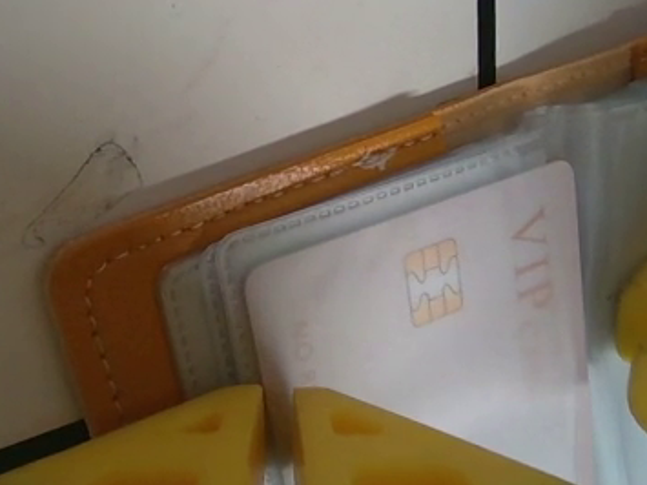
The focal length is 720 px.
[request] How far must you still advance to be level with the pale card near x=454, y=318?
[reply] Approximately 14 millimetres.
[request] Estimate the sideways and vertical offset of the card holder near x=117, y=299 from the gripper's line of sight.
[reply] Left: 19 millimetres, up: 20 millimetres.
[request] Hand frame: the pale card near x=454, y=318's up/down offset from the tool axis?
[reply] Up: 6 millimetres.
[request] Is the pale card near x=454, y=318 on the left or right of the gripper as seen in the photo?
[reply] Right.
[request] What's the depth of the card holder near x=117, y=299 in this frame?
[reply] Approximately 84 millimetres.
